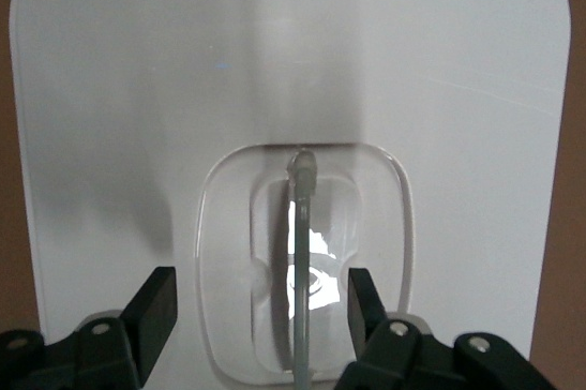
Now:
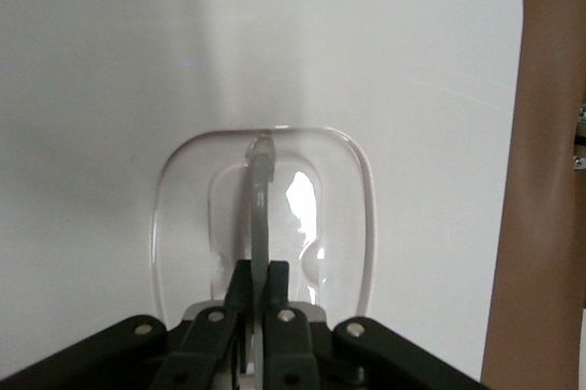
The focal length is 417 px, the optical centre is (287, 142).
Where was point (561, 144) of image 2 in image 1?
out of view
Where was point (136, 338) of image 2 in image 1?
on the gripper
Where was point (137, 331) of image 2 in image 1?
on the gripper
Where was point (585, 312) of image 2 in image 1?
out of view
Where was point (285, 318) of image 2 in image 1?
on the gripper
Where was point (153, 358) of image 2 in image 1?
on the gripper
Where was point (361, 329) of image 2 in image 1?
on the gripper
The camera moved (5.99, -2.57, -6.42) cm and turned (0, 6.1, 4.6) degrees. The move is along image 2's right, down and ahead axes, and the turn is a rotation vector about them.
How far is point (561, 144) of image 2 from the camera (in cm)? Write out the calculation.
Same point in image 1: out of view, so can't triangulate
Depth ≈ 48.3 cm
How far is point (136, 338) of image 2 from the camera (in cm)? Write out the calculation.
Same point in image 1: it moves with the camera, so can't triangulate
Depth ≈ 10.7 cm
